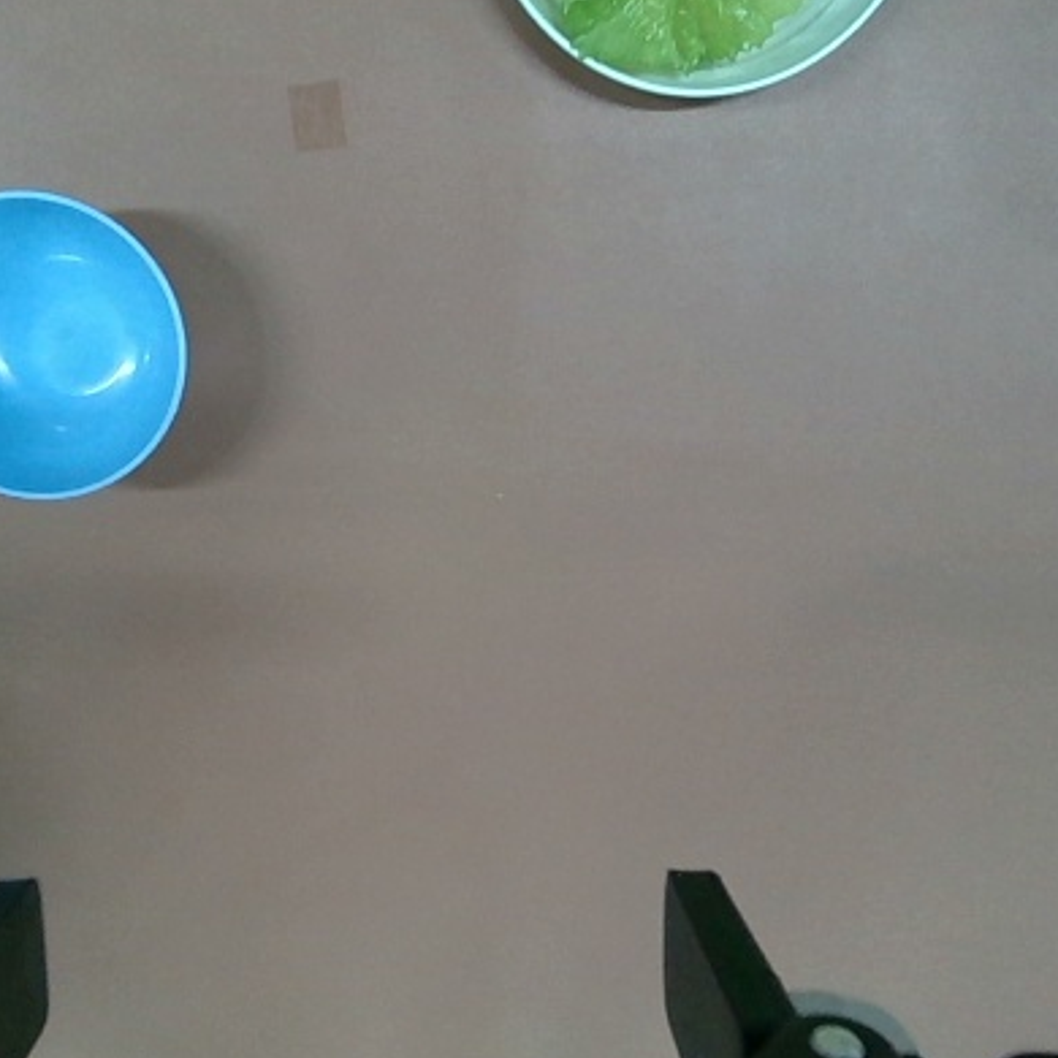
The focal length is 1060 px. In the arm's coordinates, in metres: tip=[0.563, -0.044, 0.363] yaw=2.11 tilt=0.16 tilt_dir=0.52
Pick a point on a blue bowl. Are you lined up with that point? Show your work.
Blue bowl: pixel (28, 329)
Spot straight below the gripper: (406, 442)
Error right in the picture ≈ -0.180 m
Error up in the picture ≈ 0.061 m
Picture right, in the arm's axes = (cos(yaw), sin(yaw)) = (cos(2.11), sin(2.11)) = (-0.513, 0.858)
Picture up, in the arm's axes = (-sin(yaw), cos(yaw)) = (-0.858, -0.513)
Move = error right · picture right + error up · picture up = -0.180 · (-0.513, 0.858) + 0.061 · (-0.858, -0.513) = (0.040, -0.186) m
Goal = tip + move = (0.563, -0.044) + (0.040, -0.186) = (0.603, -0.230) m
Length of the move = √(0.040² + (-0.186)²) = 0.190 m
Lined up (within 0.02 m)? 0.190 ≥ 0.02, so no
